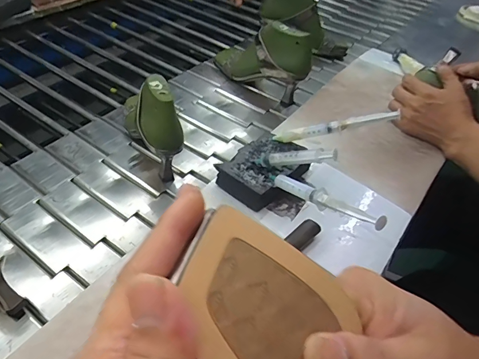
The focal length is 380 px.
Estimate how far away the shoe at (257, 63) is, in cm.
80.1
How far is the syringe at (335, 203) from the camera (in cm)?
43.4
